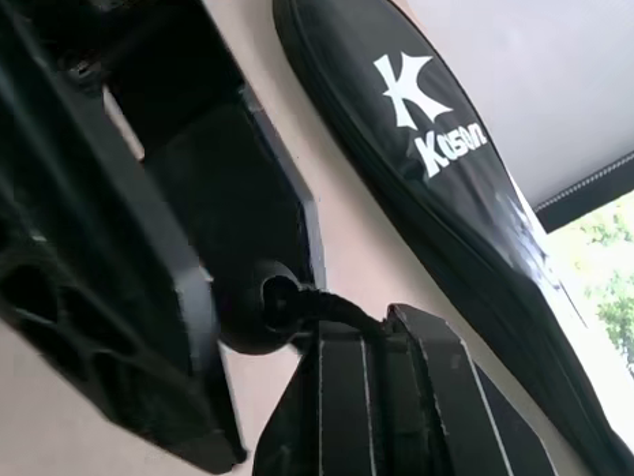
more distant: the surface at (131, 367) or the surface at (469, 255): The surface at (469, 255).
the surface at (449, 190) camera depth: 345mm.
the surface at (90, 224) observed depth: 64mm.
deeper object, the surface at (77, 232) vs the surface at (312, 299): The surface at (312, 299).
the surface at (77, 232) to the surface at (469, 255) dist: 305mm.
